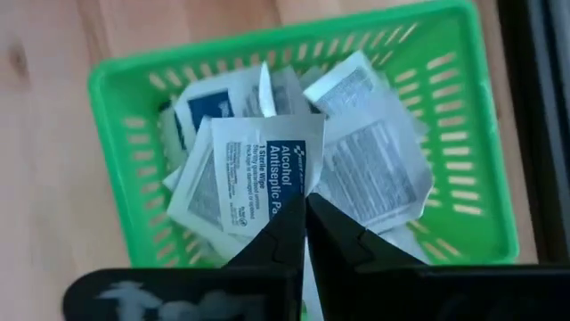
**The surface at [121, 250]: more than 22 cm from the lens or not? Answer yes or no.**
no

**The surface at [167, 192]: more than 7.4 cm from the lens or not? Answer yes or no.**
yes

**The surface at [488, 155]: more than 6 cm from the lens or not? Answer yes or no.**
yes

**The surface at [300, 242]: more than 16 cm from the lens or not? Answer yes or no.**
no

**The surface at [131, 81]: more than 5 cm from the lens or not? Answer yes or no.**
yes

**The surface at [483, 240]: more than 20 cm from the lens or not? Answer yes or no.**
no

